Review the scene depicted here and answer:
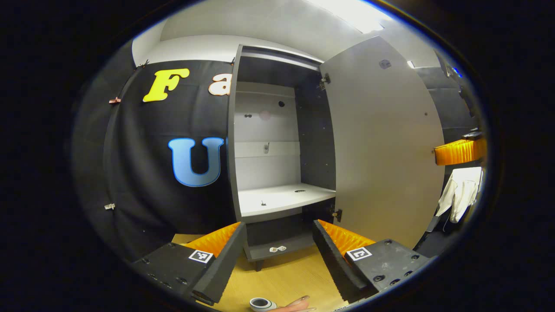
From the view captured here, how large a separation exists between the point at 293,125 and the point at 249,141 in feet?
0.848

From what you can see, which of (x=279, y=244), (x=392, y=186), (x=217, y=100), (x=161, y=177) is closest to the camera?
(x=392, y=186)

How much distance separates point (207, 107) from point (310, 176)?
73.2 cm

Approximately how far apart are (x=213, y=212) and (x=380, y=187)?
0.813 metres

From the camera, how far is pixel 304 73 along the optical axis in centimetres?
50.7

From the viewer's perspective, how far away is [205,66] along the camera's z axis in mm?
691

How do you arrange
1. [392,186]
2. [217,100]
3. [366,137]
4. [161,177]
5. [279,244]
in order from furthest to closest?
[217,100]
[161,177]
[279,244]
[366,137]
[392,186]

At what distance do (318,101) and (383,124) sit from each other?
0.326 metres

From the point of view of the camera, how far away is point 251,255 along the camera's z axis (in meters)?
0.367

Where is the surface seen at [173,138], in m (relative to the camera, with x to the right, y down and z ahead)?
(-0.576, -0.122, 0.614)

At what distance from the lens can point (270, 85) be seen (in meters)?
0.680

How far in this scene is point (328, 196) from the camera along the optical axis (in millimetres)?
455

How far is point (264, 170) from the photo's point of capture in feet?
2.164

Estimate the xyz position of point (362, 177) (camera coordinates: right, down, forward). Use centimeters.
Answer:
(26.3, 6.9, 36.0)

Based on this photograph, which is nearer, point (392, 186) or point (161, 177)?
point (392, 186)

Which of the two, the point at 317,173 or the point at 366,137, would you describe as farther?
the point at 317,173

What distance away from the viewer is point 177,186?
61.5cm

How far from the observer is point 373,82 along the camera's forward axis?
269mm

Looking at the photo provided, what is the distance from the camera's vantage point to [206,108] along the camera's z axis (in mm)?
711

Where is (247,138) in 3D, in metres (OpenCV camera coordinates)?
(-0.136, -0.102, 0.634)

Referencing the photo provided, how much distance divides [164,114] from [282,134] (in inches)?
28.28

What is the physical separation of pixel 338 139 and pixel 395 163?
22.9 cm
